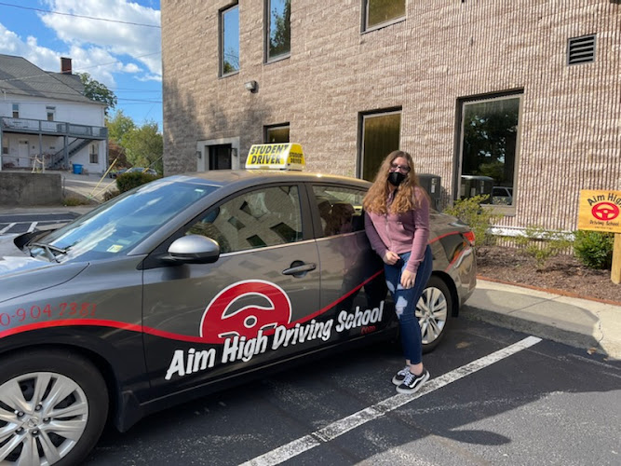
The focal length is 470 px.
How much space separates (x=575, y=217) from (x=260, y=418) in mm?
6222

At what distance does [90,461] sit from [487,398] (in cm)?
254

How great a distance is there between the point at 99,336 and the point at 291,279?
47.6 inches

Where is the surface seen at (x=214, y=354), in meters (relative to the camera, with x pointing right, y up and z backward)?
(-0.57, -0.72, -2.77)

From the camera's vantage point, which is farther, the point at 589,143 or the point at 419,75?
the point at 419,75

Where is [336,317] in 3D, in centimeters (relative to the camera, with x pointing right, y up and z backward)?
(19, -60, -337)

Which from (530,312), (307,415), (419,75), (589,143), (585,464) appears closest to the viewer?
(585,464)

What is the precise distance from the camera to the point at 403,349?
350cm

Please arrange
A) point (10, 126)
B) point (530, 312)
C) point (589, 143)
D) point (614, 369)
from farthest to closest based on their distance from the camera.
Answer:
1. point (10, 126)
2. point (589, 143)
3. point (530, 312)
4. point (614, 369)

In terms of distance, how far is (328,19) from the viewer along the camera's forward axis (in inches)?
431

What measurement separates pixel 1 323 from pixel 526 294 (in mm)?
5392

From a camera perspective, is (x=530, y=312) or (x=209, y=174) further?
(x=530, y=312)

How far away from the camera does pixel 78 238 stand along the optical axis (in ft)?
9.67

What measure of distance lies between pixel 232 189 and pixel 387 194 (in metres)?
1.15

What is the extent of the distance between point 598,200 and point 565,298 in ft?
4.51

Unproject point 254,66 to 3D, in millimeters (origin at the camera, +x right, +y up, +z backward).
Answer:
(-1564, 4653, -13172)

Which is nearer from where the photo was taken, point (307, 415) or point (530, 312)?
point (307, 415)

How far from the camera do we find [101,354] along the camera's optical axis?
237 cm

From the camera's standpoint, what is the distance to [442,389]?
136 inches

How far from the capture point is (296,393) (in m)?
3.34

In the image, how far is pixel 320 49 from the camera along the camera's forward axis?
36.7 feet

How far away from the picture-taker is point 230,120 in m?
14.2

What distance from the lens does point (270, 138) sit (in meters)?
13.0
